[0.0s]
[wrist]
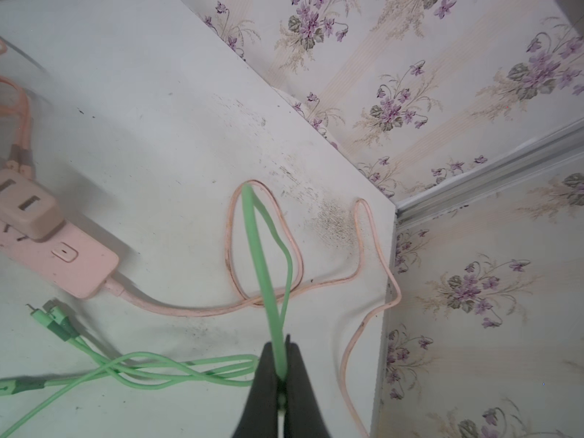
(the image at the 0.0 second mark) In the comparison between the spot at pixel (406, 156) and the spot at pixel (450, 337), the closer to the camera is the spot at pixel (450, 337).
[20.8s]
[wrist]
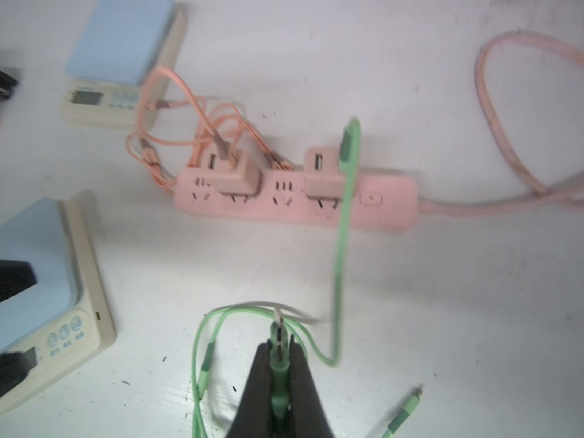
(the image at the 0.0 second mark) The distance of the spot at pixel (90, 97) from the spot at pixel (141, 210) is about 150 millimetres.
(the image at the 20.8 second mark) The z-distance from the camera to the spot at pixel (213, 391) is 224 millimetres.
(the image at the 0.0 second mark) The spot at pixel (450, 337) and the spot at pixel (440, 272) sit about 118 millimetres from each other.
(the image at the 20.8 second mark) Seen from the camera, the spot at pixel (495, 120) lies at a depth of 249 millimetres.
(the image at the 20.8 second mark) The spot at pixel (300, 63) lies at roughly 296 millimetres from the camera.
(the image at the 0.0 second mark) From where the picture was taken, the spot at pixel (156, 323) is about 249 millimetres away.
